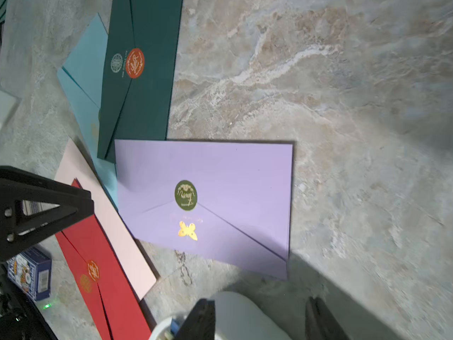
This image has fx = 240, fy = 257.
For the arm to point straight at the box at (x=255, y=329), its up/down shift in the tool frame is 9 cm down.
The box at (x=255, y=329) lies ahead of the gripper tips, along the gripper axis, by 5 cm.
